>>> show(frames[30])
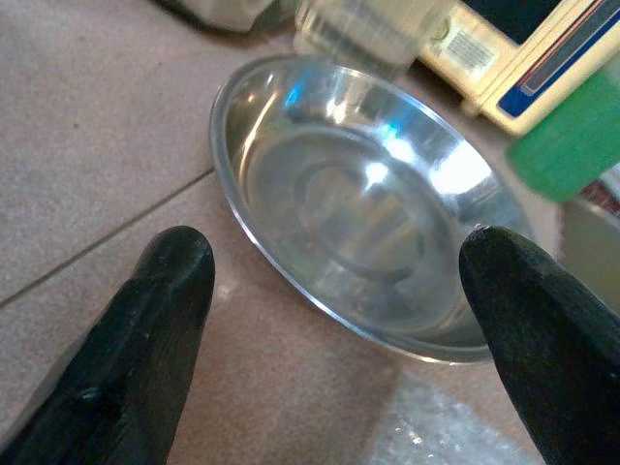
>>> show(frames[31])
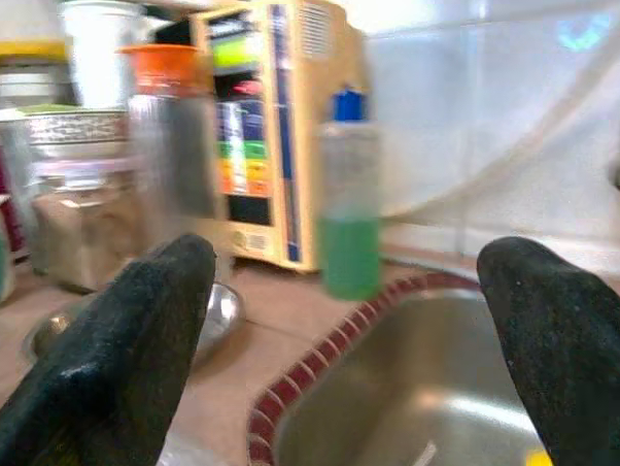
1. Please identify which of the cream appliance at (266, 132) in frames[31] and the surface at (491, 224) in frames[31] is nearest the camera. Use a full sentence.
In the comparison between the cream appliance at (266, 132) in frames[31] and the surface at (491, 224) in frames[31], the closer to the camera is the cream appliance at (266, 132) in frames[31].
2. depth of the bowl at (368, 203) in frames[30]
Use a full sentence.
Along the camera's viewing axis, the bowl at (368, 203) in frames[30] is 20.6 cm out.
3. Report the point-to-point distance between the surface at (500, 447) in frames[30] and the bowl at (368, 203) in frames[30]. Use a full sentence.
The estimated distance from the bowl at (368, 203) in frames[30] to the surface at (500, 447) in frames[30] is 12.1 cm.
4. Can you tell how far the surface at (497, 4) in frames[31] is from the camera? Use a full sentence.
The distance from the camera to the surface at (497, 4) in frames[31] is 44.7 cm.
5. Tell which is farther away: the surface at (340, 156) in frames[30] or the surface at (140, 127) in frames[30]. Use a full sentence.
Of the surface at (340, 156) in frames[30] and the surface at (140, 127) in frames[30], the one farther from the camera is the surface at (340, 156) in frames[30].
